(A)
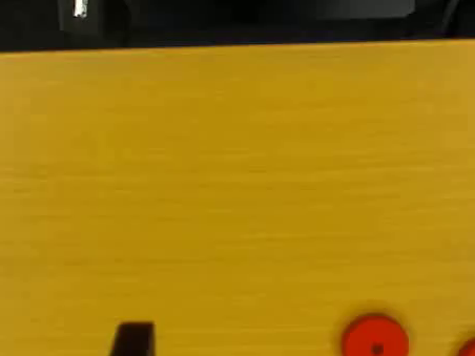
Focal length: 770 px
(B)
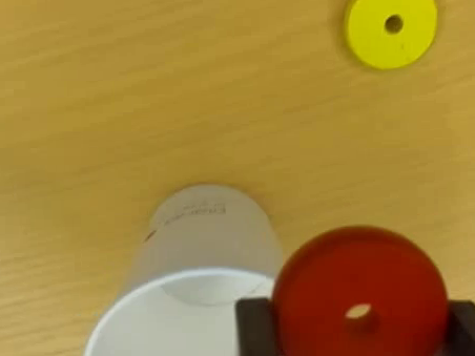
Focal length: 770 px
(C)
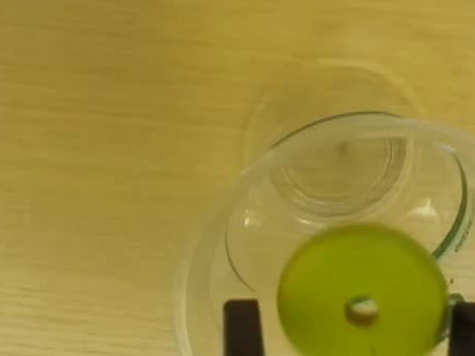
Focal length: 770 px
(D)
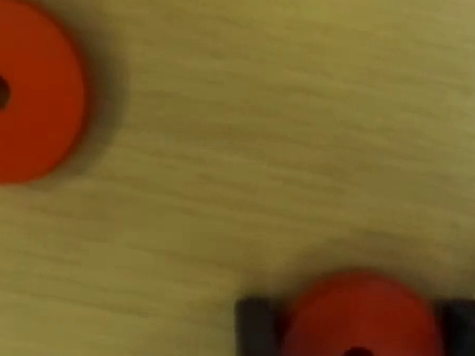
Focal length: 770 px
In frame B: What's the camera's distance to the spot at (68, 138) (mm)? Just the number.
340
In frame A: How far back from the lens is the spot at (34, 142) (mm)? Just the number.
421
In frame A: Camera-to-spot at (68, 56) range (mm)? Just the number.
417
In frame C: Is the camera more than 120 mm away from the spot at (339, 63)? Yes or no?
Yes
